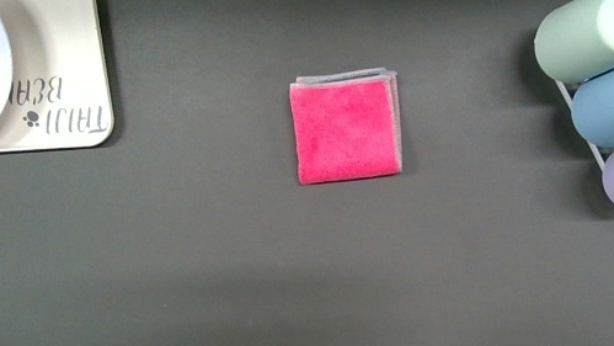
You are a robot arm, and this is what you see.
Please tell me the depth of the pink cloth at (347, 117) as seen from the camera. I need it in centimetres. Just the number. 54.8
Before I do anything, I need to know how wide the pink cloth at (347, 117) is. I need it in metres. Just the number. 0.120
